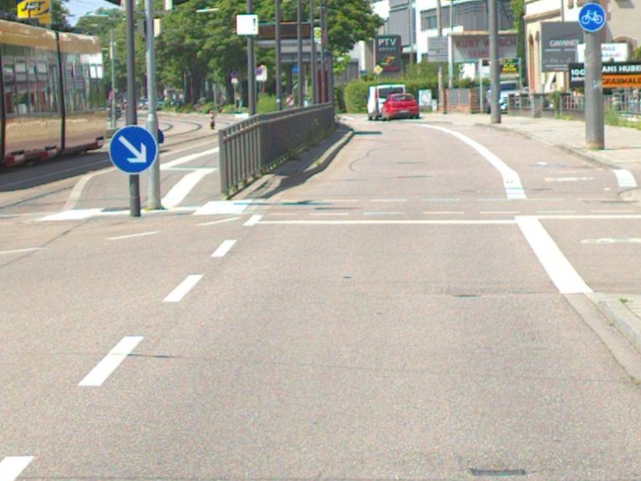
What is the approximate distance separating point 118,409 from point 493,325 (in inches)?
197

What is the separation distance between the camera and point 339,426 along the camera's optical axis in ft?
45.1

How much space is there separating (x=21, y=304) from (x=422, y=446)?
918 cm

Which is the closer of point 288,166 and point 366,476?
point 366,476

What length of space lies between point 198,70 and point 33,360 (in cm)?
1925

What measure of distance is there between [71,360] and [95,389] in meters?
1.69

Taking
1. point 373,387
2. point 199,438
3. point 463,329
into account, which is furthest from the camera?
point 463,329

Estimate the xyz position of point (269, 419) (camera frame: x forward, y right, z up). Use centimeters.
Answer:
(1392, -24, -84)

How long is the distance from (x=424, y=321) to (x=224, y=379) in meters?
4.16

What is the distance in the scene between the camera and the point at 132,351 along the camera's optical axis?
694 inches

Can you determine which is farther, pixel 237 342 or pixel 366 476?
pixel 237 342

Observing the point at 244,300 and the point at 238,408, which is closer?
the point at 238,408

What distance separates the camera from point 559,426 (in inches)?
541

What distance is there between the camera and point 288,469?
1207 cm

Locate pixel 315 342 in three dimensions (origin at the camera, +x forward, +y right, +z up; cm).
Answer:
(1798, -3, -61)

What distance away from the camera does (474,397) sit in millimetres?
15041

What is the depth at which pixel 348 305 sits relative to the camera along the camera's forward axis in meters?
21.1

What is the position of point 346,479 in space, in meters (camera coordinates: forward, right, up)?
(11.73, 0.10, -0.94)

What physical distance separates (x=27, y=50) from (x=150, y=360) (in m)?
45.8

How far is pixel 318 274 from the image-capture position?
976 inches

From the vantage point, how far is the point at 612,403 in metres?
14.7

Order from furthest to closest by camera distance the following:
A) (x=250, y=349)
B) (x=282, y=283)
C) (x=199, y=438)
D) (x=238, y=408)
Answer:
(x=282, y=283)
(x=250, y=349)
(x=238, y=408)
(x=199, y=438)

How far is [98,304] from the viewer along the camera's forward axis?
21.5m
